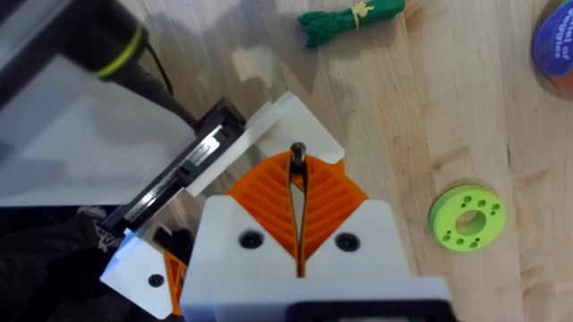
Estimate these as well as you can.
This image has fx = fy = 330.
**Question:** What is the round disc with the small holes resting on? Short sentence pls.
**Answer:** It's resting on a light wooden tabletop.

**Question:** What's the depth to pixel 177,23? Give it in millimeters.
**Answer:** Maybe 337 mm.

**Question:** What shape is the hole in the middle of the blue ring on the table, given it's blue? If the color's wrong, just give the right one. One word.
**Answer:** Green

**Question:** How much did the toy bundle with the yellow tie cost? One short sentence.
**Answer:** I can't tell its price from the photo.

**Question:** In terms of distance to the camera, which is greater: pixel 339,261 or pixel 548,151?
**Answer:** Pixel 548,151 is deeper.

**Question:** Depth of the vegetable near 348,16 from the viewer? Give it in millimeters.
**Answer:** Somewhere near 318 mm.

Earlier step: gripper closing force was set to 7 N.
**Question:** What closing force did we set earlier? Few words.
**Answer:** 7 N

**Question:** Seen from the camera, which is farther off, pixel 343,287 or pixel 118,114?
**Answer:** Pixel 118,114 is the farther one.

